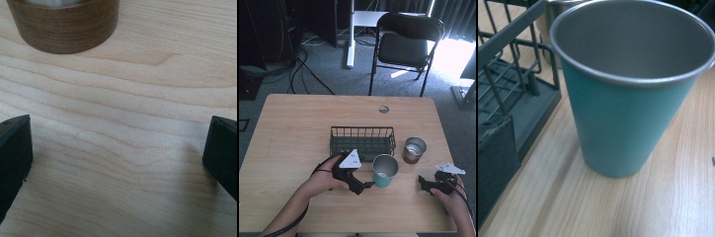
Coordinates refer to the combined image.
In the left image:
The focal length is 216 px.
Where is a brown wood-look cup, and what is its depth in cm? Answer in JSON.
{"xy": [63, 23], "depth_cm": 11.3}
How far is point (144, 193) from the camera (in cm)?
9.5
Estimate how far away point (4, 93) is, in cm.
12.1
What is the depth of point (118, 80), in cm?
12.4
